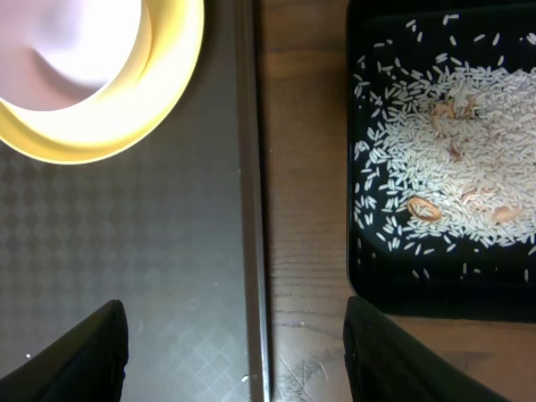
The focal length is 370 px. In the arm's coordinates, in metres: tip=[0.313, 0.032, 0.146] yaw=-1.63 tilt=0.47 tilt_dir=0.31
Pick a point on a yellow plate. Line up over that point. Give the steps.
Yellow plate: pixel (116, 119)
Spot straight below the gripper: (270, 249)
Gap right in the picture ≈ -0.109 m
Gap up in the picture ≈ 0.090 m
Picture right, in the arm's axes = (cos(yaw), sin(yaw)) = (cos(-1.63), sin(-1.63)) = (-0.059, -0.998)
Picture up, in the arm's axes = (-sin(yaw), cos(yaw)) = (0.998, -0.059)
Move = gap right × picture right + gap up × picture up = -0.109 × (-0.059, -0.998) + 0.090 × (0.998, -0.059) = (0.096, 0.103) m
Goal = tip + move = (0.313, 0.032) + (0.096, 0.103) = (0.409, 0.135) m
Length of the move = √(0.096² + 0.103²) = 0.141 m
Already lined up (within 0.02 m)? 0.141 ≥ 0.02, so no
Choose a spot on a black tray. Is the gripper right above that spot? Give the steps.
Black tray: pixel (493, 294)
Spot straight below the gripper: (270, 249)
Gap right in the picture ≈ 0.133 m
Gap up in the picture ≈ -0.022 m
Picture right, in the arm's axes = (cos(yaw), sin(yaw)) = (cos(-1.63), sin(-1.63)) = (-0.059, -0.998)
Picture up, in the arm's axes = (-sin(yaw), cos(yaw)) = (0.998, -0.059)
Move = gap right × picture right + gap up × picture up = 0.133 × (-0.059, -0.998) + (-0.022) × (0.998, -0.059) = (-0.030, -0.131) m
Goal = tip + move = (0.313, 0.032) + (-0.030, -0.131) = (0.283, -0.099) m
Length of the move = √((-0.030)² + (-0.131)²) = 0.134 m
Lined up (within 0.02 m)? 0.134 ≥ 0.02, so no
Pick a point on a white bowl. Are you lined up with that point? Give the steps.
White bowl: pixel (58, 44)
Spot straight below the gripper: (270, 249)
Gap right in the picture ≈ -0.155 m
Gap up in the picture ≈ 0.146 m
Picture right, in the arm's axes = (cos(yaw), sin(yaw)) = (cos(-1.63), sin(-1.63)) = (-0.059, -0.998)
Picture up, in the arm's axes = (-sin(yaw), cos(yaw)) = (0.998, -0.059)
Move = gap right × picture right + gap up × picture up = -0.155 × (-0.059, -0.998) + 0.146 × (0.998, -0.059) = (0.155, 0.146) m
Goal = tip + move = (0.313, 0.032) + (0.155, 0.146) = (0.468, 0.178) m
Length of the move = √(0.155² + 0.146²) = 0.213 m
Lined up (within 0.02 m)? 0.213 ≥ 0.02, so no
